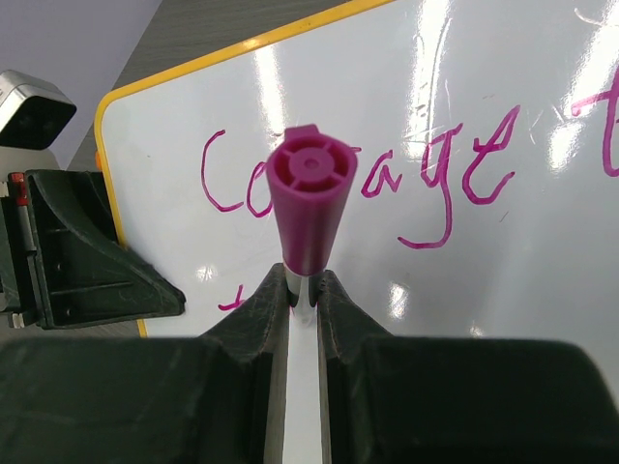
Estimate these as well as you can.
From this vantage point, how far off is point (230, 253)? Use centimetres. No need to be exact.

Approximately 22 cm.

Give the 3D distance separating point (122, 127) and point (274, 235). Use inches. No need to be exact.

Estimated: 5 in.

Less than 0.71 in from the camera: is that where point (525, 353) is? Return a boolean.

false

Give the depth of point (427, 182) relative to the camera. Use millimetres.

Estimated at 164 mm.

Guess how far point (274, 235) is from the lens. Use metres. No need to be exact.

Depth: 0.20 m.

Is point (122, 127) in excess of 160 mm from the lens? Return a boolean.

true

